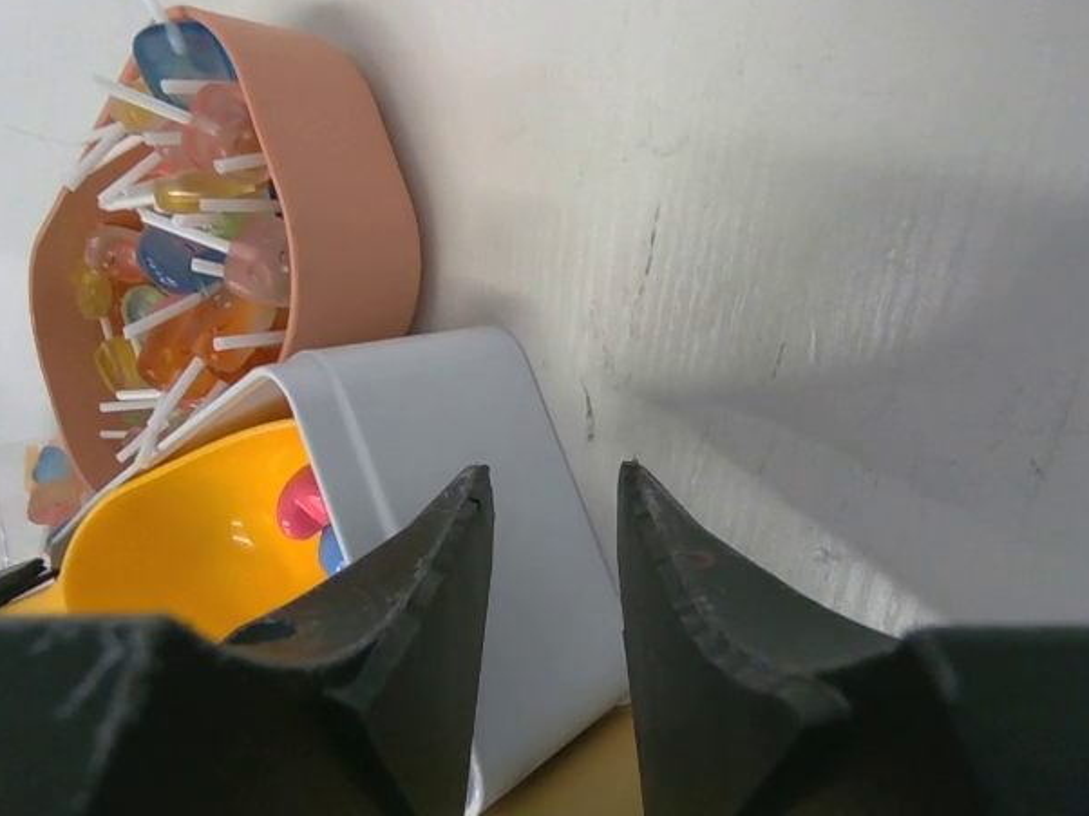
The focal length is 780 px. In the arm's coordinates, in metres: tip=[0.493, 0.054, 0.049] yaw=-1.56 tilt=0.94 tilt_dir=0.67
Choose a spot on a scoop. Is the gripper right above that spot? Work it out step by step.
Scoop: at (183, 552)
Where the gripper would land: (644, 450)
Error right in the image ≈ -0.137 m
Error up in the image ≈ -0.047 m
Image right, in the arm's axes = (cos(yaw), sin(yaw)) = (cos(-1.56), sin(-1.56)) = (0.011, -1.000)
Image up, in the arm's axes = (-sin(yaw), cos(yaw)) = (1.000, 0.011)
Move = error right × image right + error up × image up = -0.137 × (0.011, -1.000) + (-0.047) × (1.000, 0.011) = (-0.049, 0.136) m
Target = tip + move = (0.493, 0.054) + (-0.049, 0.136) = (0.444, 0.190) m
Length of the move = √((-0.049)² + 0.136²) = 0.145 m
Lined up (within 0.02 m)? 0.145 ≥ 0.02, so no
